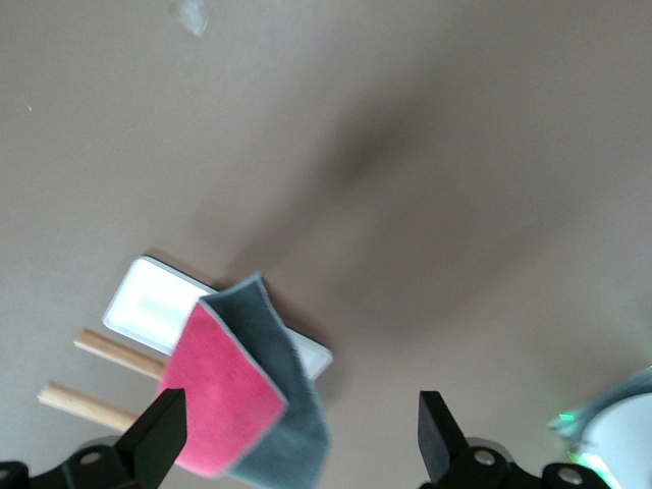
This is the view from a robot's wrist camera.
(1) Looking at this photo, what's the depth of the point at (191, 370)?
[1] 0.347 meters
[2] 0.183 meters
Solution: 1
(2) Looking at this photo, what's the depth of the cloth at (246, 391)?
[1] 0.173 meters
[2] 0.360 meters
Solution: 2
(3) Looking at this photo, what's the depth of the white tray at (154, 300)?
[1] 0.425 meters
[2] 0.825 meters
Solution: 1
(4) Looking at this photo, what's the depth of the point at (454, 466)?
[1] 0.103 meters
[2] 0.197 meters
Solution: 1
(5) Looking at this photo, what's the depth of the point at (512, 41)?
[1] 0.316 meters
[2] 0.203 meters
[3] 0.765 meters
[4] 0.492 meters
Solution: 1
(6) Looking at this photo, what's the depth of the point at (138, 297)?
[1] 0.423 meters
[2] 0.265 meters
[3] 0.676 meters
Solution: 1
